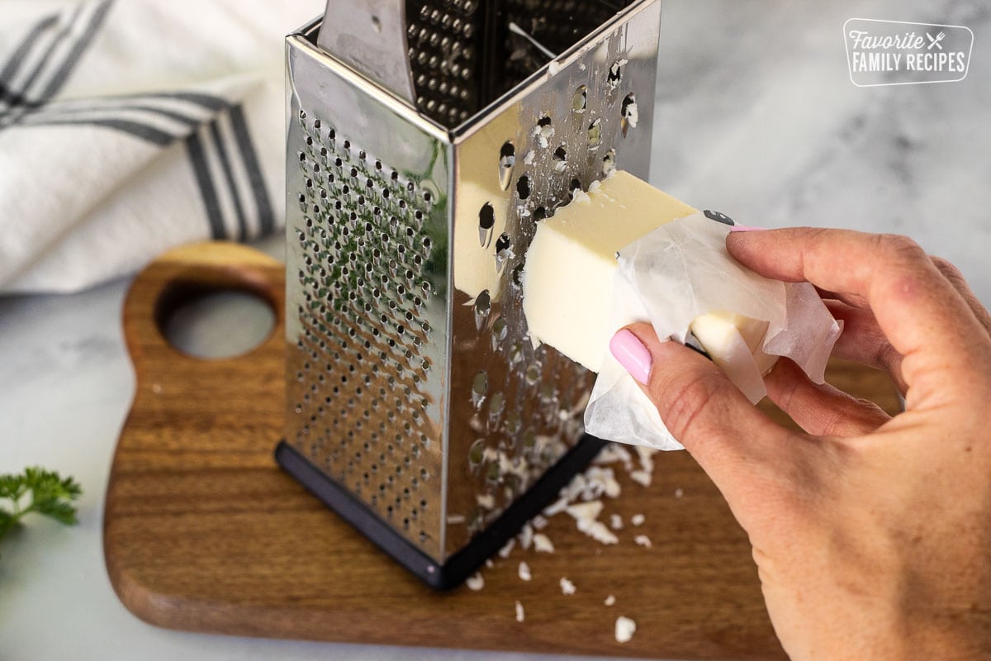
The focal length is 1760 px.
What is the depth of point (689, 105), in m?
0.84
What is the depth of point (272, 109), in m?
0.78
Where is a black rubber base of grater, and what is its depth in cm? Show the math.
Pixel: (406, 547)
Endpoints: (284, 470), (555, 496)
Size in pixels = sqrt((555 - 284)^2 + (496 - 470)^2) = 272 px
Actual size: about 10.0 cm
Depth = focal length * actual size / size in pixels = 1760 * 10.0 / 272 = 64.7 cm
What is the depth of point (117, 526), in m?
0.64
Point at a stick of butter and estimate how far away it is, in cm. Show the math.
Pixel: (593, 268)
Endpoints: (533, 238), (775, 357)
Size in pixels = sqrt((775 - 533)^2 + (357 - 238)^2) = 270 px
Actual size: about 8.5 cm
Depth = focal length * actual size / size in pixels = 1760 * 8.5 / 270 = 55.4 cm
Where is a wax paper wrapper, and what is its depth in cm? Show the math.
Pixel: (688, 293)
Endpoints: (593, 388), (807, 283)
Size in pixels = sqrt((807 - 593)^2 + (388 - 283)^2) = 238 px
Actual size: about 7.3 cm
Depth = focal length * actual size / size in pixels = 1760 * 7.3 / 238 = 54.0 cm
